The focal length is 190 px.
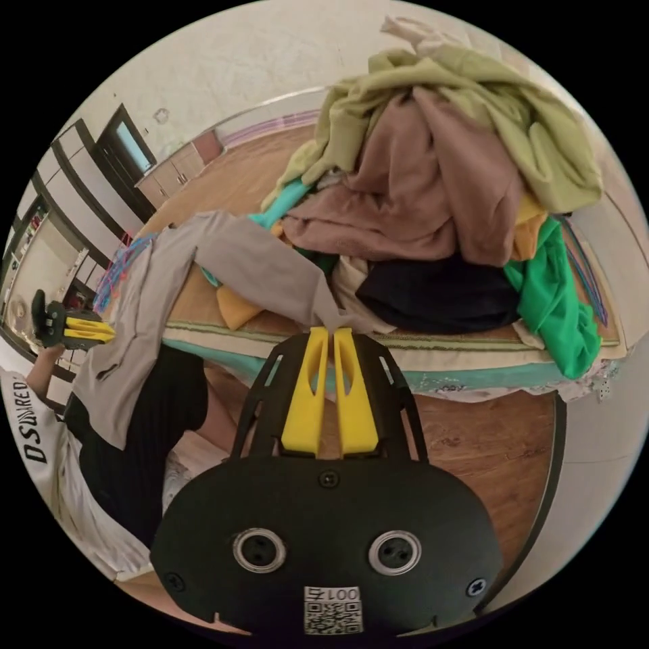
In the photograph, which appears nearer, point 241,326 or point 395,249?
point 395,249

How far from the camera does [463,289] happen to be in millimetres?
196

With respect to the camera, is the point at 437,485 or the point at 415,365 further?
the point at 415,365

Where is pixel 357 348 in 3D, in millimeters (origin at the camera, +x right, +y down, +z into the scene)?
(16, 9, 100)

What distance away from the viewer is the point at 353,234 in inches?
8.31

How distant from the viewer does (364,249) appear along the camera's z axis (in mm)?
208

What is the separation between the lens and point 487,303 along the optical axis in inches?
7.52

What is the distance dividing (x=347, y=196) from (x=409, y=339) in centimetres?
21.3

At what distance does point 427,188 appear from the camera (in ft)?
0.44

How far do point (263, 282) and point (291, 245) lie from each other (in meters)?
0.07

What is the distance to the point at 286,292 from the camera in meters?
0.22

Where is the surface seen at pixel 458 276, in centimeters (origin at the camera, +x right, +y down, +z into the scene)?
(16.3, -6.8, 19.6)

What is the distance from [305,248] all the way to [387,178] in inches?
5.19

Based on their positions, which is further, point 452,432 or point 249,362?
point 452,432

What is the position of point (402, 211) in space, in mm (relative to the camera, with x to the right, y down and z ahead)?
(82, -129, 172)

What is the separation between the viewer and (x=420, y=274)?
0.20 m

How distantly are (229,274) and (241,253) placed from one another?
0.114 feet

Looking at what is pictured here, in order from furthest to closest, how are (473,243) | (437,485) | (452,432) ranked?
(452,432)
(473,243)
(437,485)

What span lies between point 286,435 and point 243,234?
284 mm

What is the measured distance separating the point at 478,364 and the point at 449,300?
0.310 ft

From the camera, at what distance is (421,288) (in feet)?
0.67

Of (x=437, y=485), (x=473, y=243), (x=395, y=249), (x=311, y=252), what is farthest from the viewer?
(x=311, y=252)

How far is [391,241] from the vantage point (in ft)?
0.65
